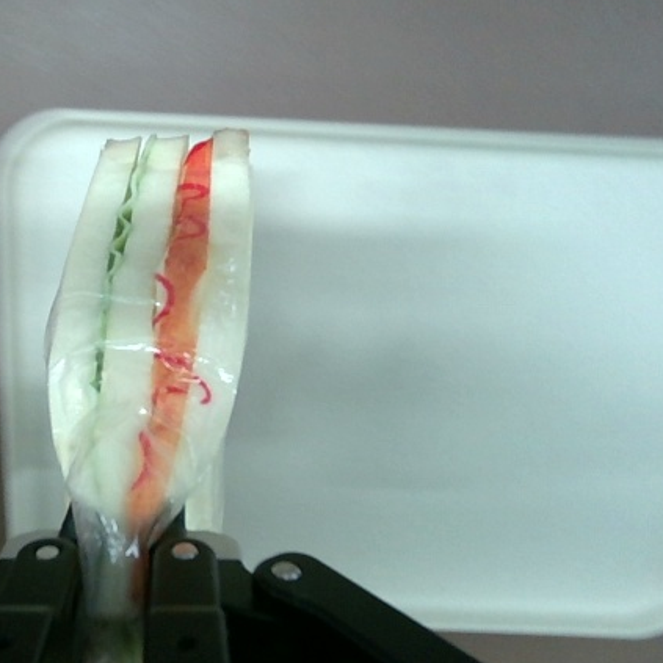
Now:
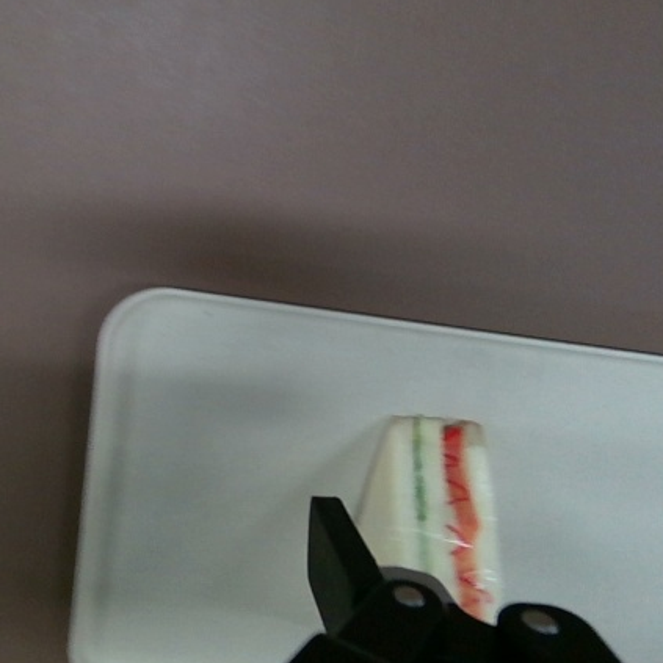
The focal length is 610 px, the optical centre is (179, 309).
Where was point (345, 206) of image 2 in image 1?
out of view
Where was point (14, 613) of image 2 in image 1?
out of view
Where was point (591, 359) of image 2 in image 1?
[567, 161]
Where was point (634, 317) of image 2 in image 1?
[612, 104]
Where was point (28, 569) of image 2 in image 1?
out of view
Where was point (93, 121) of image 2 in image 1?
out of view
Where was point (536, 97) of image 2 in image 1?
out of view
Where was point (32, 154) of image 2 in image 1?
out of view
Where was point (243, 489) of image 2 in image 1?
hidden
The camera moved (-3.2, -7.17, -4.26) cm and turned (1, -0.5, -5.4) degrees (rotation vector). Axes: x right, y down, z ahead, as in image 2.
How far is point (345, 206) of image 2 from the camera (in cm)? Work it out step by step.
Match in image 1: out of view, so can't triangulate
Estimated depth ≈ 30.0 cm
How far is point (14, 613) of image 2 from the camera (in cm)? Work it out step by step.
Match in image 1: out of view, so can't triangulate
Estimated depth ≈ 37.6 cm
